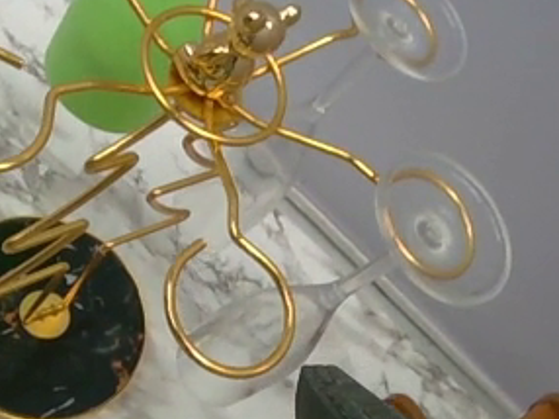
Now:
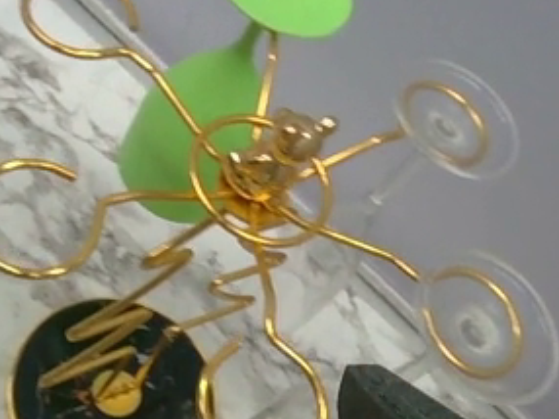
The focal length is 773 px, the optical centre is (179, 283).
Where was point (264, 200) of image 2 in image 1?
[219, 97]
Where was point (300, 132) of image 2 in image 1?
[262, 20]
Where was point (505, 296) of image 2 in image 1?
[459, 200]
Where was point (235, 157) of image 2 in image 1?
[188, 50]
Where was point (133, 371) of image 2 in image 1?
[62, 291]
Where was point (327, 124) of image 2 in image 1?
[290, 12]
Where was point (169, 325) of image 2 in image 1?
[96, 244]
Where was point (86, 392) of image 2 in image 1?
[13, 314]
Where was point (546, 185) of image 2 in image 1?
[472, 100]
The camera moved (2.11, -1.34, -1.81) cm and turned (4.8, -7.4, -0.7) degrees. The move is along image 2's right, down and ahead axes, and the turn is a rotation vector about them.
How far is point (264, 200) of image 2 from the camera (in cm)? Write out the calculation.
Match in image 1: (219, 97)
Lens distortion: small
With the camera's turn undone = (219, 97) rotated by (-4.8, 7.4, 0.7) degrees = (321, 163)
Shift in x = 321 - 264 = 57 px
Pixels from centre = 321 - 179 = 142 px
Depth = (focal length * move right - pixels from centre * move ahead) / shift = (773 * 2.11 - 142 * (-1.81)) / 57 = (1631.03 - (-257.02)) / 57 = 1888.05 / 57 = 33.1 cm
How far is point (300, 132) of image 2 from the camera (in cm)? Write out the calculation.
Match in image 1: (262, 20)
Lens distortion: small
With the camera's turn undone = (262, 20) rotated by (-4.8, 7.4, 0.7) degrees = (365, 87)
Shift in x = 365 - 300 = 65 px
Pixels from centre = 365 - 179 = 186 px
Depth = (focal length * move right - pixels from centre * move ahead) / shift = (773 * 2.11 - 186 * (-1.81)) / 65 = (1631.03 - (-336.66)) / 65 = 1967.69 / 65 = 30.3 cm
